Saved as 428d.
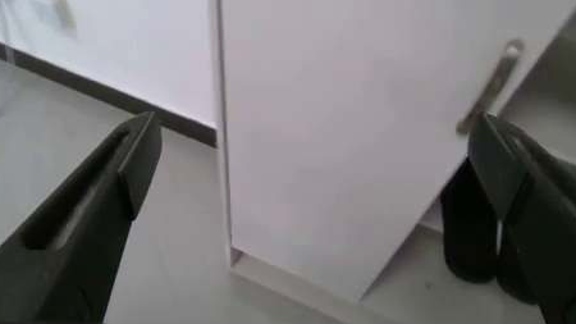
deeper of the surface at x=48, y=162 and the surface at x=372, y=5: the surface at x=48, y=162
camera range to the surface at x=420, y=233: 84.2 centimetres
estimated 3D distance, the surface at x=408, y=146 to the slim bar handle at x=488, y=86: 10.9 centimetres
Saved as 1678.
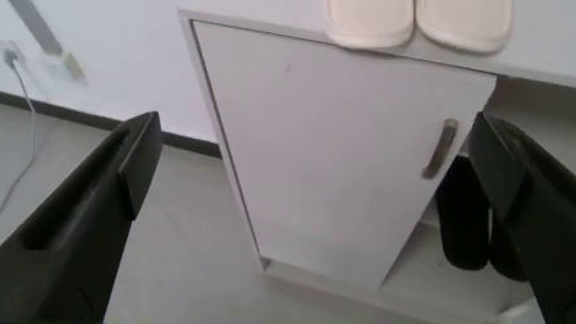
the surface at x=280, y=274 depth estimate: 103.5 centimetres
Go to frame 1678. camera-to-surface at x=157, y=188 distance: 116.4 centimetres
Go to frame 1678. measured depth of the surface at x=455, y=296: 87.1 centimetres
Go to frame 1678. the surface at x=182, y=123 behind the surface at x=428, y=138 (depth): 69.4 centimetres
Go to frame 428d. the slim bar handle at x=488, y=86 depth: 32.8 centimetres
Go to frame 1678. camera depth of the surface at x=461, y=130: 38.9 centimetres
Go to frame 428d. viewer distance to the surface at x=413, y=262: 81.6 centimetres
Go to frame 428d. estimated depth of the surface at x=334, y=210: 56.0 centimetres
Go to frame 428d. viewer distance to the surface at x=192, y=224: 98.2 centimetres
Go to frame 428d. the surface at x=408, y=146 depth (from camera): 42.0 centimetres
